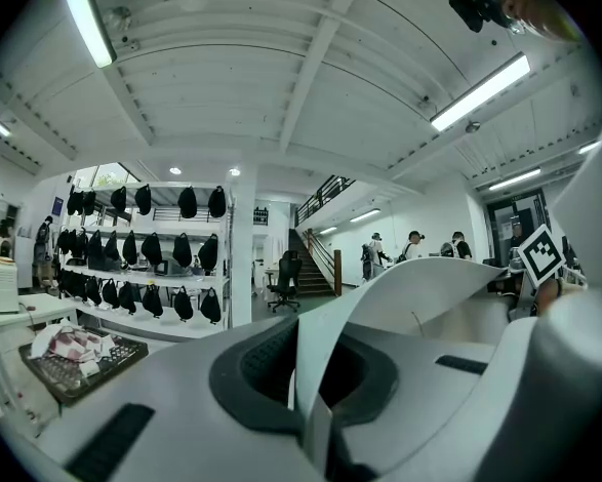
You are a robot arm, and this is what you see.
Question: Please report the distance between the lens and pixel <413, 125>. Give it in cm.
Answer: 146.7 centimetres

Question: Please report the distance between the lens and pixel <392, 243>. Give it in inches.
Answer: 149.3 inches

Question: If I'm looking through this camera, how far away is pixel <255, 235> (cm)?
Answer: 627.3 centimetres

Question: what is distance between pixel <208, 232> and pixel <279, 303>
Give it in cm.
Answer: 210.7 centimetres

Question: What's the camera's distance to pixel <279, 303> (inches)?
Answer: 109.6 inches

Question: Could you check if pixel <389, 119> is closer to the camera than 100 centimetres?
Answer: no

